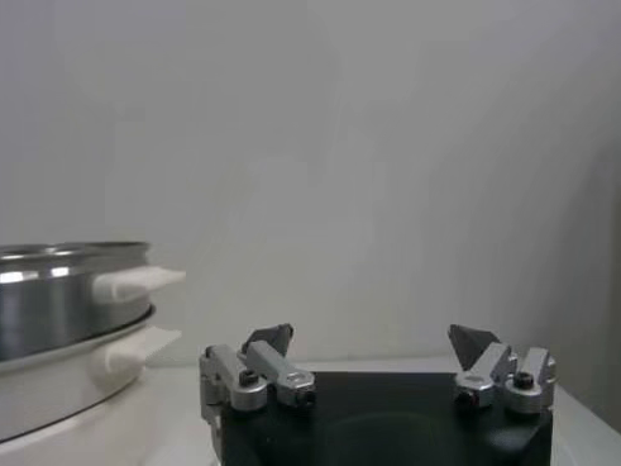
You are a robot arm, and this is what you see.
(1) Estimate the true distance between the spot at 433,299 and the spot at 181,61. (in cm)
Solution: It comes to 59.0 cm.
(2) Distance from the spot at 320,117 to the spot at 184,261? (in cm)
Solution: Straight line: 33.7 cm.
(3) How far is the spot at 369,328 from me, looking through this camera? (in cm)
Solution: Somewhere near 71.9 cm.
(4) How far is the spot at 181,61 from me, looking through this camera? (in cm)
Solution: 71.5 cm from the camera.
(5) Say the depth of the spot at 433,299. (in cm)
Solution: Approximately 71.3 cm.
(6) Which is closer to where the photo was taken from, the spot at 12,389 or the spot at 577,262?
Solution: That would be the spot at 12,389.
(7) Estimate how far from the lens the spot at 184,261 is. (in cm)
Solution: That's 72.6 cm.
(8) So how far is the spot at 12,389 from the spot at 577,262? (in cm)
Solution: I get 79.9 cm.
